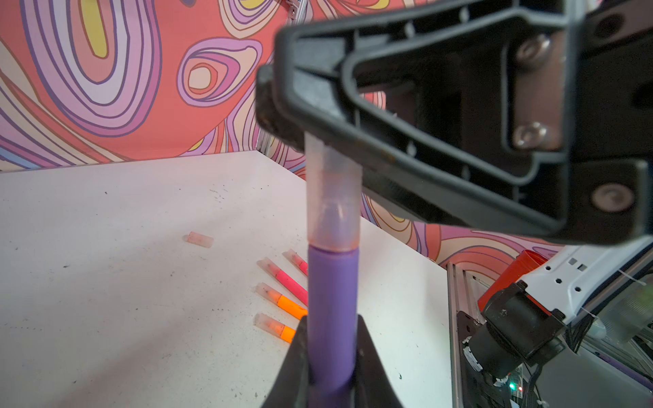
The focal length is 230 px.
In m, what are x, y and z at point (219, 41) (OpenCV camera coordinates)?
(-0.274, -0.372, 0.572)

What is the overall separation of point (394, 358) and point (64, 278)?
427 mm

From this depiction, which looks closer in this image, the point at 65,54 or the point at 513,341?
the point at 513,341

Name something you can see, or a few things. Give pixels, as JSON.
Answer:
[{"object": "pale cap", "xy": [332, 197]}, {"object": "purple pen", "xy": [332, 282]}]

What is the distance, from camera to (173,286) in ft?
0.983

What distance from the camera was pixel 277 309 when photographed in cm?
33.2

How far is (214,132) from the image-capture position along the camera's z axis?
670mm

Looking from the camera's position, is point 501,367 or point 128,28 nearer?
point 501,367

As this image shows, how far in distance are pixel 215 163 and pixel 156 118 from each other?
0.151 meters

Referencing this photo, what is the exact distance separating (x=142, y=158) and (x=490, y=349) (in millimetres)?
773

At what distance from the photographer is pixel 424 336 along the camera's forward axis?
39.8 centimetres

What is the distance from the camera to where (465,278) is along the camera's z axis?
0.621 meters

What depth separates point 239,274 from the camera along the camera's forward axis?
0.355 m

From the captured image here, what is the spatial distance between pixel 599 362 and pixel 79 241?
1.032 meters

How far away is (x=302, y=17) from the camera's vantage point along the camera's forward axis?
27.82 inches

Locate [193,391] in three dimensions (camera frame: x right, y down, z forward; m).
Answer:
(-0.133, 0.175, 0.224)

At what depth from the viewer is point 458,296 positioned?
53.6cm

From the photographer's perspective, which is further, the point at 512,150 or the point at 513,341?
the point at 513,341
